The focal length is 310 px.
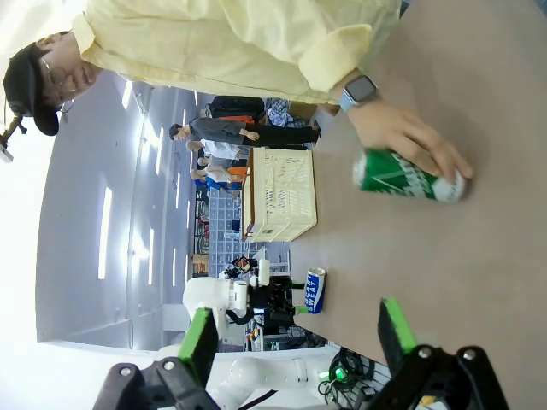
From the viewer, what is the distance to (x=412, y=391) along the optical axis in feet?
0.238

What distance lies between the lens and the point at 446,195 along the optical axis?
1.147 ft

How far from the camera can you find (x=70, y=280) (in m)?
2.560

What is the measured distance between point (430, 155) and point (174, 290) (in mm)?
5146

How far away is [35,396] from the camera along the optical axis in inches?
41.49

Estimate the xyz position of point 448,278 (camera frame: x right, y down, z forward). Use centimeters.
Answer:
(26.6, 9.2, 39.5)

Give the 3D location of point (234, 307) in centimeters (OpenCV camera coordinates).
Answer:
(-7.8, 22.8, 74.4)

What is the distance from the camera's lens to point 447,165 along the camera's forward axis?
0.326 m

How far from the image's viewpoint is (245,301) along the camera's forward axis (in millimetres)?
735

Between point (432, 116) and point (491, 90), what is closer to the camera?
point (491, 90)

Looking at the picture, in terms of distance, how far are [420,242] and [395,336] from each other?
0.433 meters

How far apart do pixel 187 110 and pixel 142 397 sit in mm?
5641

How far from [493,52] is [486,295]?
30.1cm

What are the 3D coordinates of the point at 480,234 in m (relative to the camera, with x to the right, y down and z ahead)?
(0.271, 0.025, 0.328)

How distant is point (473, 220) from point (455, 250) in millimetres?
59

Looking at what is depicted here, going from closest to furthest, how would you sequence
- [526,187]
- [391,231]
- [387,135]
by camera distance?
[526,187], [387,135], [391,231]

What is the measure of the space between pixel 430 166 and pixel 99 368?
1515mm

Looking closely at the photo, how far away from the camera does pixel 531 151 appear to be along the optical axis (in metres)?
0.235

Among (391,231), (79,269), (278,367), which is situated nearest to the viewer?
(391,231)

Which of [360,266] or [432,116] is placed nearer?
[432,116]

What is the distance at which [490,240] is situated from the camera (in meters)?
0.310

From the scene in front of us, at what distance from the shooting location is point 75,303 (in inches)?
102.40
